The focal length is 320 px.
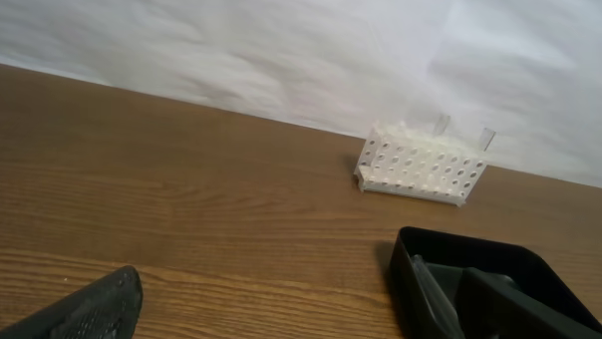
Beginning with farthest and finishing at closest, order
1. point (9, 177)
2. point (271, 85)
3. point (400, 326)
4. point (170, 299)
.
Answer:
point (271, 85), point (9, 177), point (400, 326), point (170, 299)

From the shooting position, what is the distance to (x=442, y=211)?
49.6cm

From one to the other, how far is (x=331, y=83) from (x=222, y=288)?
16.99 inches

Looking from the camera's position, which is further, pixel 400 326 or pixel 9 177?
pixel 9 177

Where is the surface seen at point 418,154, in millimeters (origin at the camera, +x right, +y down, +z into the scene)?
(170, -22, 471)

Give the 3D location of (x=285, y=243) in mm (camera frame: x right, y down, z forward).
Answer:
(-17, 82, 354)

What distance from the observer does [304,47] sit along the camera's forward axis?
1.852 ft

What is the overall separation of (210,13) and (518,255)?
56.2 cm

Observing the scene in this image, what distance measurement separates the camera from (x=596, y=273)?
461mm

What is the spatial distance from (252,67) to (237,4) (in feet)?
0.340

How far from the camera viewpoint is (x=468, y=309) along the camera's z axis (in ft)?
0.295

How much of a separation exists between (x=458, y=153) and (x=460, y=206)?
0.101 m

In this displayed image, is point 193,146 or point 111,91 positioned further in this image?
point 111,91

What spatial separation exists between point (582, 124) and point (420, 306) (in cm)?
65.5

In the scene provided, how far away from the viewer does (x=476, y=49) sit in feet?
1.911

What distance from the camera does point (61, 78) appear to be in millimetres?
555

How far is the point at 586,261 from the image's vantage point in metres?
0.481

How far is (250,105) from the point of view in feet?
2.026

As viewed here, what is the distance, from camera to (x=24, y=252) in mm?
268

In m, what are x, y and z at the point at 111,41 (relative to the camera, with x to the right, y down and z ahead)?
(-0.323, -0.218, 0.541)

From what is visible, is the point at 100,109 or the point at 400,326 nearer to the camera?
the point at 400,326

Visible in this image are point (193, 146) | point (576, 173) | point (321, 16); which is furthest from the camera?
point (576, 173)

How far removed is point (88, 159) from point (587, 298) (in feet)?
2.119
